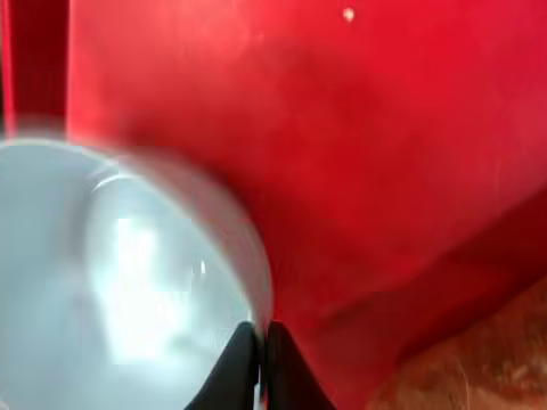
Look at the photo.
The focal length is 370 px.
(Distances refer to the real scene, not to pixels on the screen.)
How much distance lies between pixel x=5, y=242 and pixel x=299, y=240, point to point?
10.3 centimetres.
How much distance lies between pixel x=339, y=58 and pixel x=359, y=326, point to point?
8.9 centimetres.
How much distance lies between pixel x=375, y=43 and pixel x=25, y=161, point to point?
11.3 centimetres.
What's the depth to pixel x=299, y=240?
12.9 centimetres.
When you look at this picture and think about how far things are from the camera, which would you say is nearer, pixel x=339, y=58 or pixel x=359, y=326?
Pixel x=339, y=58.
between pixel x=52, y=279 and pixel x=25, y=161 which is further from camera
Pixel x=52, y=279.
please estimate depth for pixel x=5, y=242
12.6 centimetres.
